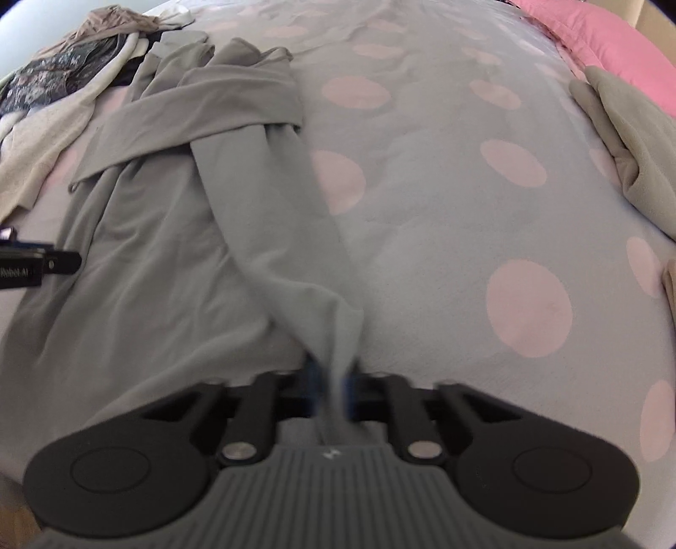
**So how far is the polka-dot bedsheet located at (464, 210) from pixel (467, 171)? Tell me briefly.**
Estimated: 4.1 centimeters.

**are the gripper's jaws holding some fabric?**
yes, they are

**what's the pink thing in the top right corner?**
it looks like a pink pillow or some other soft bedding.

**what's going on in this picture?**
a black gripper is holding part of a grey, long-sleeved garment laid out on a bed, with more clothes and fabric around the edges.

